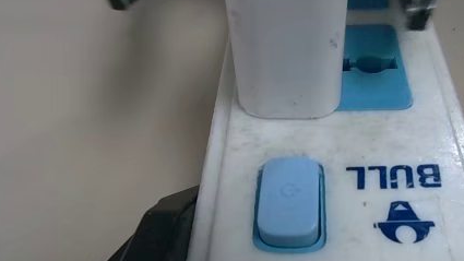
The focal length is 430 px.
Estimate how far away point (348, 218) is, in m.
0.079
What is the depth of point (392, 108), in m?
0.096
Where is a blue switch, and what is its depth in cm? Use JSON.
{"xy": [287, 218], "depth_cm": 7.6}
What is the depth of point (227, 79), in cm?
10.8
